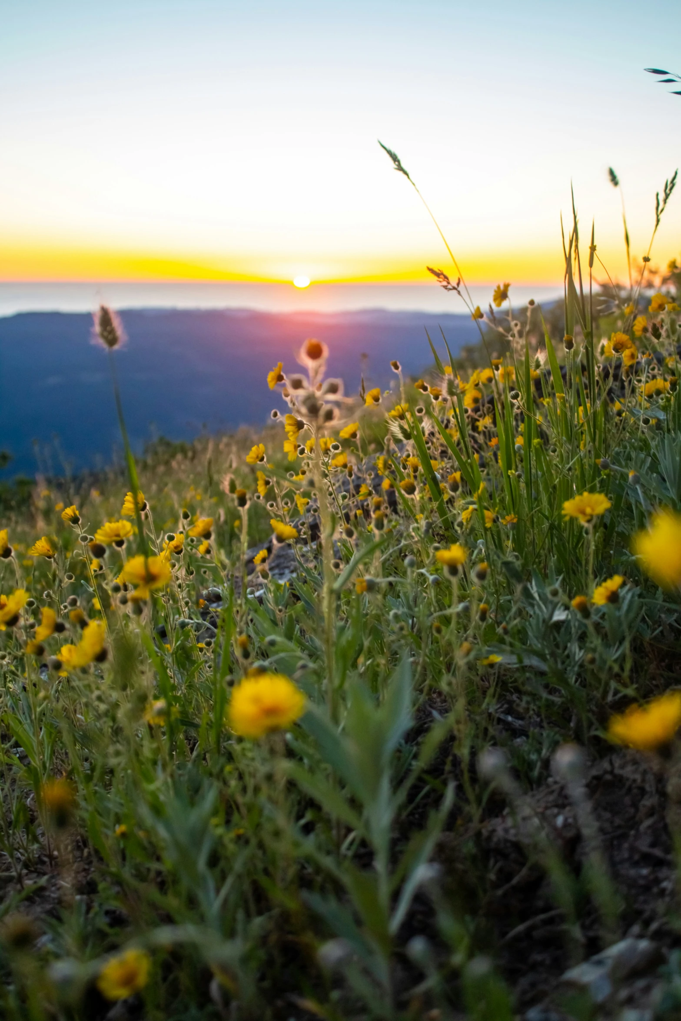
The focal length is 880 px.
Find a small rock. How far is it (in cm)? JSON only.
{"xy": [611, 968], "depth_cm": 44.9}
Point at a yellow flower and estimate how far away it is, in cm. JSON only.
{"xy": [264, 704], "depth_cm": 45.4}
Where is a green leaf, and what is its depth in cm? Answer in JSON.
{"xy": [323, 794], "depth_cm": 46.5}
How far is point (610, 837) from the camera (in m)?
0.552
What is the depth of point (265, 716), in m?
0.448
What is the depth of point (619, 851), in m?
0.541
